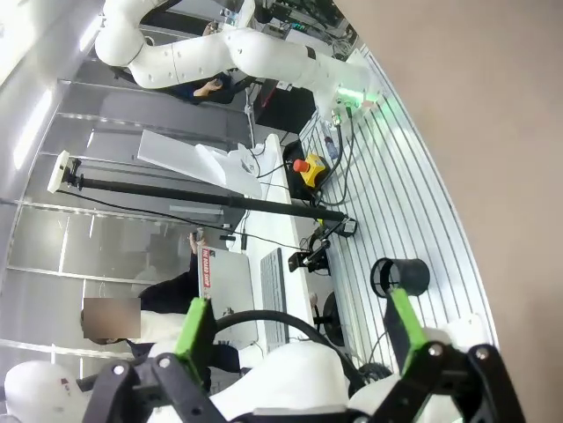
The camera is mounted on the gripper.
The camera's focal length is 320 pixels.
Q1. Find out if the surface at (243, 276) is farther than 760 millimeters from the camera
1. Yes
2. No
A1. 1.

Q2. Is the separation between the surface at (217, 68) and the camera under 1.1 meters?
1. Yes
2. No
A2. 1.

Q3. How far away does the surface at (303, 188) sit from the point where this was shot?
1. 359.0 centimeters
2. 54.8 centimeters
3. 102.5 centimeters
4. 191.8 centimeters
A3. 3.

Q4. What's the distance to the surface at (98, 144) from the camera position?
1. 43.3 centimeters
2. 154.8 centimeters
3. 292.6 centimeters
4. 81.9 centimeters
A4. 3.

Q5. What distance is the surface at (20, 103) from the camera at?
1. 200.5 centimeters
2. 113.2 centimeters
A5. 1.

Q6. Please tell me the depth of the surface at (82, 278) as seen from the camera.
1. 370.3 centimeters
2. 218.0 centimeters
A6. 2.

